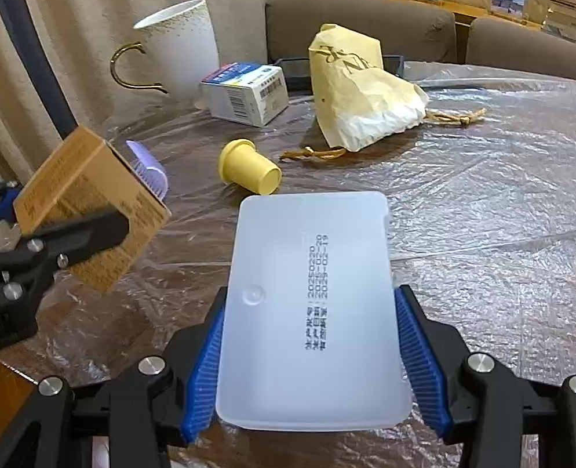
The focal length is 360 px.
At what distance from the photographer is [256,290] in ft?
0.369

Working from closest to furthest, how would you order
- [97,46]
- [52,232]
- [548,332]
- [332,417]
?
[332,417] < [52,232] < [548,332] < [97,46]

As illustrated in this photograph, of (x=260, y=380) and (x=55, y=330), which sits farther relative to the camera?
(x=55, y=330)

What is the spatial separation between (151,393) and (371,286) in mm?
71

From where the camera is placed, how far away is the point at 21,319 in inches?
3.63

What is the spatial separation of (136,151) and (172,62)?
141 millimetres

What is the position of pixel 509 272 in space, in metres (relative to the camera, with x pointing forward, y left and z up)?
(0.191, -0.137, -0.026)

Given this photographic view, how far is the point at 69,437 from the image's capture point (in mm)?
57

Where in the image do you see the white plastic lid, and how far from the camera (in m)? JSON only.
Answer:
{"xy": [314, 308], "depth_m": 0.107}

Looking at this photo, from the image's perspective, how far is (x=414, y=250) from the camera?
21.9 centimetres

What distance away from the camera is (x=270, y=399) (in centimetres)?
9.4

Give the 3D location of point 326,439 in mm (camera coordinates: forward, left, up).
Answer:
(157, -17, -104)

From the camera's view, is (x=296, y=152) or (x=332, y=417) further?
(x=296, y=152)

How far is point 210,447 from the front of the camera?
0.164m

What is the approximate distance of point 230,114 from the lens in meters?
0.363

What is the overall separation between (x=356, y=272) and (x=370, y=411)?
0.044m

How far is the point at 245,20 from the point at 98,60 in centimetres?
73.1

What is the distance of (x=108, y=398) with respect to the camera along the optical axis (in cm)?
7.0
